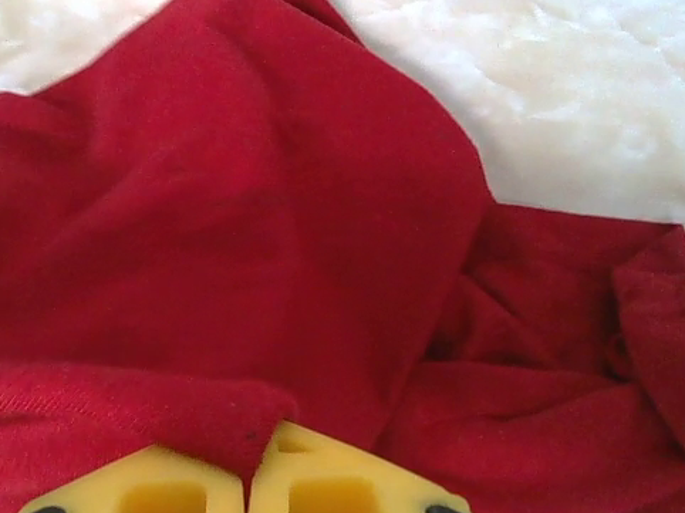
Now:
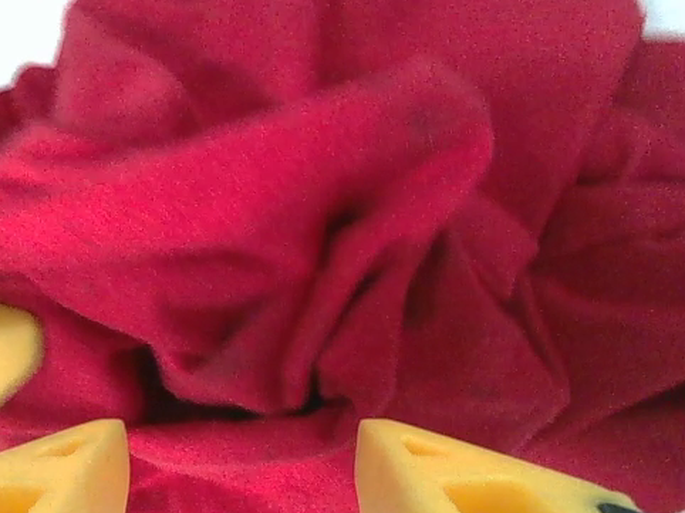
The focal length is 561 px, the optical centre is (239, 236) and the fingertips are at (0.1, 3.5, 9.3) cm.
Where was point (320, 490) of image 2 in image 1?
out of view
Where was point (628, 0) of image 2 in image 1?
[479, 172]
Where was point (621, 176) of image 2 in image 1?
[466, 350]
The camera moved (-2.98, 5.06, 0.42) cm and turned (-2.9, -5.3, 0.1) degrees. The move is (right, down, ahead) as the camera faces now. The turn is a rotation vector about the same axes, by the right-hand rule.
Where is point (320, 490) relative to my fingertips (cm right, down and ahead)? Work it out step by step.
Same point in image 1: out of view, so can't triangulate
Depth ~ 16.6 cm
Right of the camera = (x - centre x) * depth / focal length = (320 - 239) * 16.6 / 561 = 2.4 cm
Down from the camera = (y - centre y) * depth / focal length = (490 - 236) * 16.6 / 561 = 7.5 cm
Offset = (right, down, depth) - fingertips = (2.4, 7.5, 16.6) - (0.1, 3.5, 9.3) = (2.3, 4.0, 7.3) cm
If I closed now, would that point be between the fingertips? no
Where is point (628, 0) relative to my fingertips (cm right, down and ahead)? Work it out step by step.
Same point in image 1: (479, 172)
Lens distortion: small
Without the rotation = (479, 172) rotated by (2.9, 5.3, -0.1) degrees = (545, 139)
Disparity in y = 139 - 0 = 139 px
Pixels from centre = 139 - 236 = -97 px
Depth = (focal length * move down - pixels from centre * move ahead) / disparity = (561 * 5.06 - (-97) * 0.42) / 139 = (2838.66 - (-40.74)) / 139 = 2879.4 / 139 = 20.7 cm
Right of the camera ~ 14.6 cm
Down from the camera ~ -8.8 cm
Offset = (right, down, depth) - fingertips = (14.6, -8.8, 20.7) - (0.1, 3.5, 9.3) = (14.5, -12.3, 11.4) cm
If I closed now, would that point be between the fingertips? no
